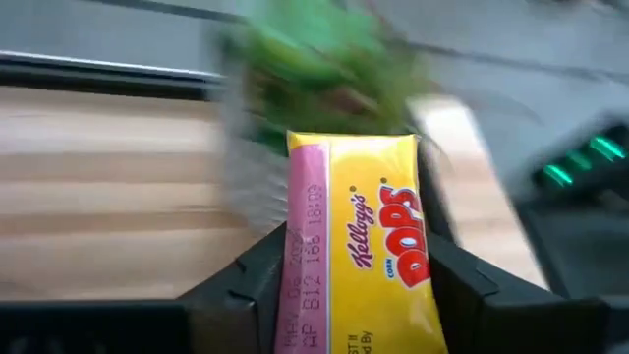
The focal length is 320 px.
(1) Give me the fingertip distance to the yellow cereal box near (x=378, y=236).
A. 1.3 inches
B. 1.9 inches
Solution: A
